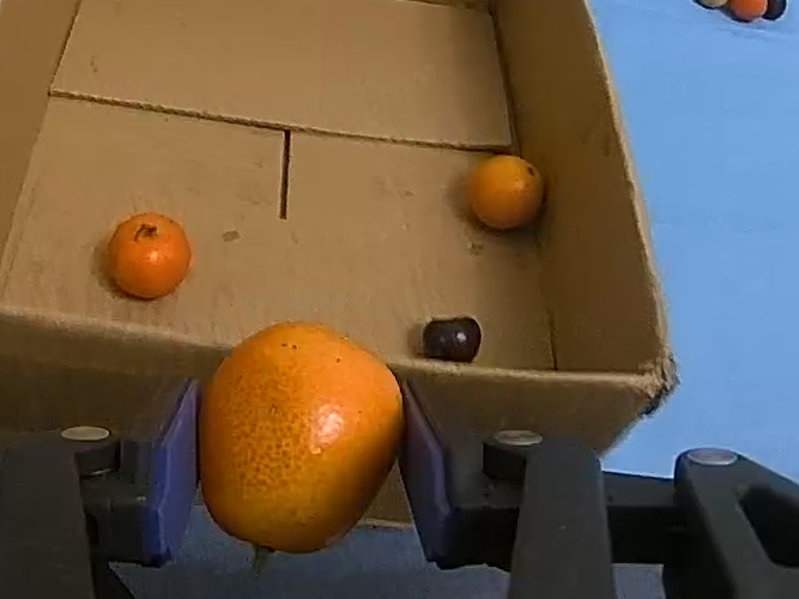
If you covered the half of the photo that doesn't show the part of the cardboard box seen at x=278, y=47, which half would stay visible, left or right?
left
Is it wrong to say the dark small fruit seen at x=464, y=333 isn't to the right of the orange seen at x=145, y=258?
yes
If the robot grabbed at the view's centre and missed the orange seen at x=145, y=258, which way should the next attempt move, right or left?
left
